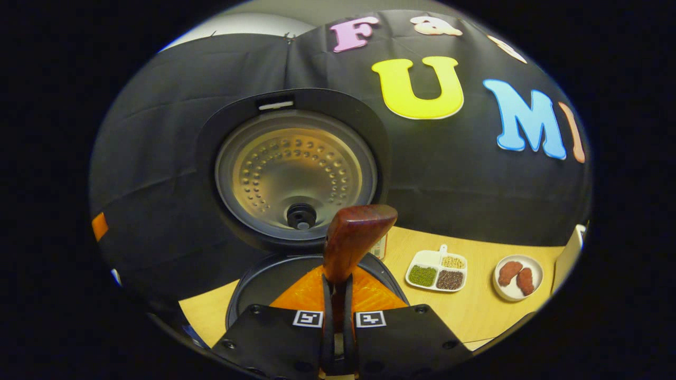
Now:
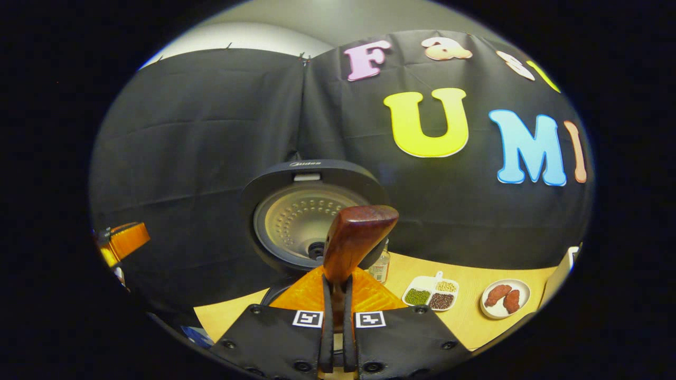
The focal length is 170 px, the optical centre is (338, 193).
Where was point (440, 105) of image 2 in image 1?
[431, 70]
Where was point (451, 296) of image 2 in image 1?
[460, 274]
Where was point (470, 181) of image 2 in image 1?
[469, 146]
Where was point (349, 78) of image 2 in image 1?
[335, 50]
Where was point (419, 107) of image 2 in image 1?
[410, 72]
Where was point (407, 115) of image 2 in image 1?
[397, 79]
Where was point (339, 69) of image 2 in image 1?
[325, 43]
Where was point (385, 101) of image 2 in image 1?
[374, 67]
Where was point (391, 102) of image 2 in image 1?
[380, 68]
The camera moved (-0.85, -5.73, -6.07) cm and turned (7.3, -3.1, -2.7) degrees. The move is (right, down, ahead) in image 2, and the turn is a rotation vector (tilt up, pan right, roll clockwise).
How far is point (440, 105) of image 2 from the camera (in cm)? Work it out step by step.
In image 1: (431, 70)
Lens distortion: too large to triangulate
Depth by eye ≈ 49.1 cm
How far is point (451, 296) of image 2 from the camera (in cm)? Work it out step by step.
In image 1: (460, 274)
Lens distortion: too large to triangulate
Depth by eye ≈ 31.4 cm
